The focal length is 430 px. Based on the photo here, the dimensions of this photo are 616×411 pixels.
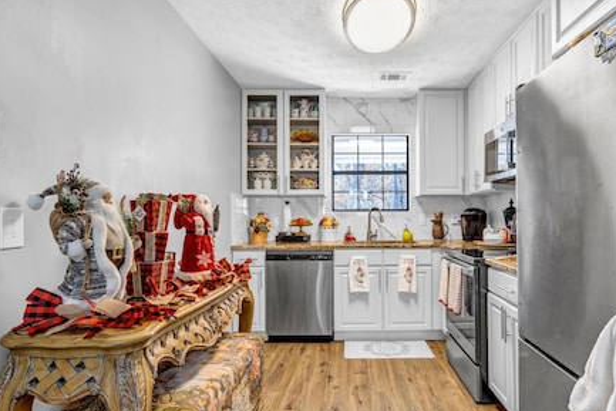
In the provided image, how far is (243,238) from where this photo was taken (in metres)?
4.53

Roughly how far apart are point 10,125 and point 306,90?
322cm

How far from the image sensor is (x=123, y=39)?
88.3 inches

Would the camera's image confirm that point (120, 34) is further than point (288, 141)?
No

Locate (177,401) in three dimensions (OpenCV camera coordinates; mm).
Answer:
(-456, 700, 1556)

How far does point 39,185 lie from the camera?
5.41ft

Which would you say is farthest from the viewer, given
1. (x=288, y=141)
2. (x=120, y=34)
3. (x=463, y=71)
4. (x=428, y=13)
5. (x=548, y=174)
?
(x=288, y=141)

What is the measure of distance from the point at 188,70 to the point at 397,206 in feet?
8.42

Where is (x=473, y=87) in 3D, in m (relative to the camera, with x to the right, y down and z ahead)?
(1.58, -1.12, 3.94)

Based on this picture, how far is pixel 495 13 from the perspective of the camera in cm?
267

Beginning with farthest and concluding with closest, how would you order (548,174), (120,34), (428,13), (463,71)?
(463,71) > (428,13) > (120,34) > (548,174)

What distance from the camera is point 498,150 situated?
292 cm

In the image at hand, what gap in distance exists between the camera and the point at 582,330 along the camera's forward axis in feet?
3.59

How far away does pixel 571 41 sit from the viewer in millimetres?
1547

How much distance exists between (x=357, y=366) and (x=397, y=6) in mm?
2569

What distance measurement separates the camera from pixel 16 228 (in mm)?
1536

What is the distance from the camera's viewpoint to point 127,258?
5.11 ft

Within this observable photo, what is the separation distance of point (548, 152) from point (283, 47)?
2.50m

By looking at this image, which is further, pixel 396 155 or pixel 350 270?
pixel 396 155

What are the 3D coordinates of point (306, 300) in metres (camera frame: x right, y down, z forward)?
(0.00, 0.90, 4.01)

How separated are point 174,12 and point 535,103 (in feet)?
7.60

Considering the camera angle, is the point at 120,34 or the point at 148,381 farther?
the point at 120,34

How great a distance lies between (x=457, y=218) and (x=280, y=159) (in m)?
1.98
